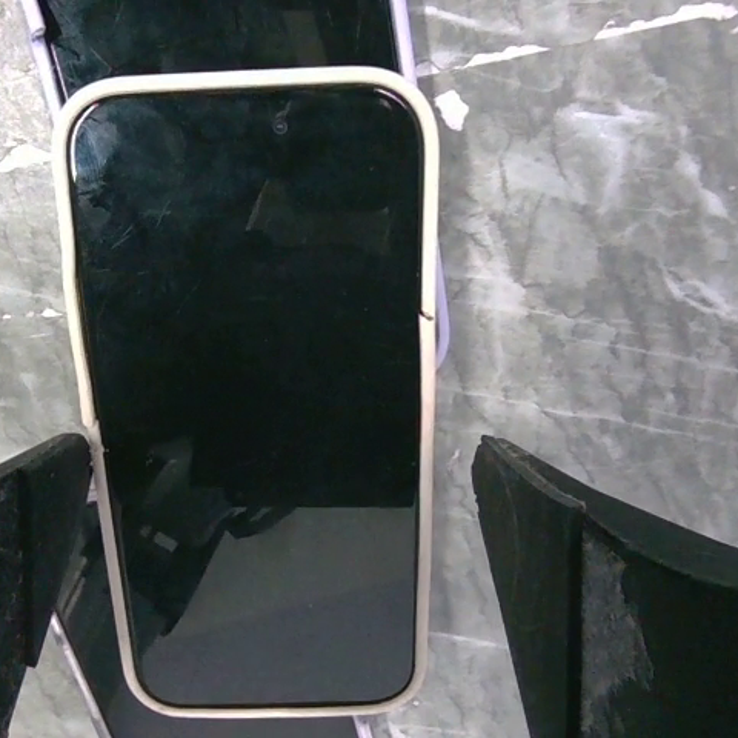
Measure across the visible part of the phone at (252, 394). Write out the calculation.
Physical size ≈ 7.5 cm
Edge pixels: (82, 402), (432, 386)
Size in the image = √((432 − 82)² + (402 − 386)²) = 350 px
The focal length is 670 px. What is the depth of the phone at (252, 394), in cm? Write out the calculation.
Depth = focal length × physical size / size in the image = 670 × 7.5 / 350 = 14.4 cm
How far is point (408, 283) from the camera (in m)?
0.136
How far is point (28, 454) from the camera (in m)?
0.128
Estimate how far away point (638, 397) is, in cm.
16.9
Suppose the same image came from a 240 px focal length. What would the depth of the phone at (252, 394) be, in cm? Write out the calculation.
Depth = focal length × physical size / size in the image = 240 × 7.5 / 350 = 5.1 cm
